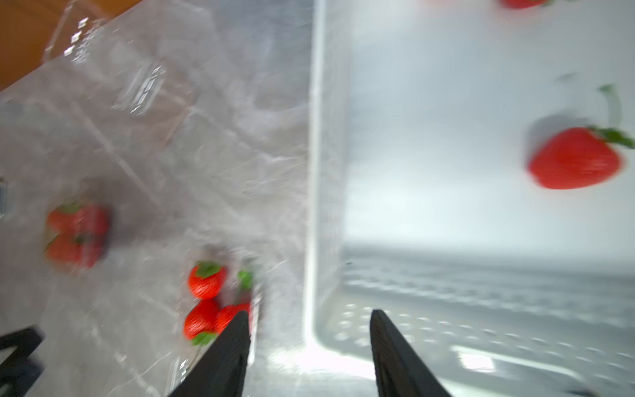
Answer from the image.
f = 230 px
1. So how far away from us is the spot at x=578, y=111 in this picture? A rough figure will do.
The camera sees the spot at x=578, y=111 at a depth of 186 mm.
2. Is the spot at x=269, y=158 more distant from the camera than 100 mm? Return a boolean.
True
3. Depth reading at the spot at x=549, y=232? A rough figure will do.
The spot at x=549, y=232 appears at a camera distance of 189 mm.
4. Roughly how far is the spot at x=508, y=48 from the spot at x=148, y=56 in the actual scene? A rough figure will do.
Taking depth into account, the spot at x=508, y=48 and the spot at x=148, y=56 are 458 mm apart.
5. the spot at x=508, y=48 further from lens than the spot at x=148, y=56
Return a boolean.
False
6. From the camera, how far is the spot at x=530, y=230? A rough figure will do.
The spot at x=530, y=230 is at a depth of 192 mm.
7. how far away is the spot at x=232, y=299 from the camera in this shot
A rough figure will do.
From where the picture was taken, the spot at x=232, y=299 is about 273 mm away.
